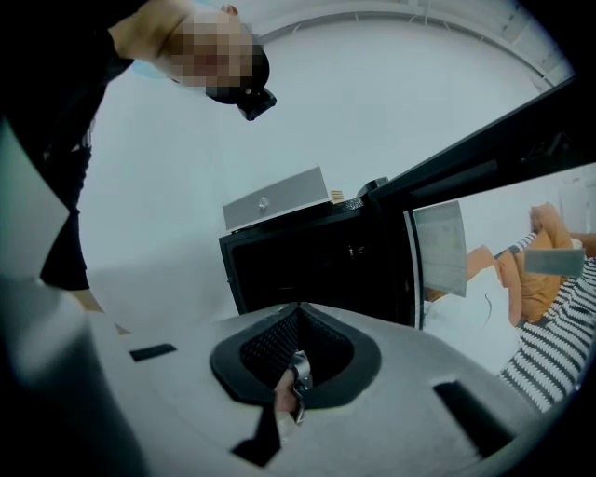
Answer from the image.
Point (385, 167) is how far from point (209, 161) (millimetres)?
912 millimetres
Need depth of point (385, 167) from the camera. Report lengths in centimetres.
48.8 centimetres
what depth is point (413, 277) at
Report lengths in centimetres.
16.1 centimetres
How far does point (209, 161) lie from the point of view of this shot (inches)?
27.2 inches
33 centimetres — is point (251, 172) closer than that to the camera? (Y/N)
N
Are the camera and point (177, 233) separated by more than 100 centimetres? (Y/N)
N
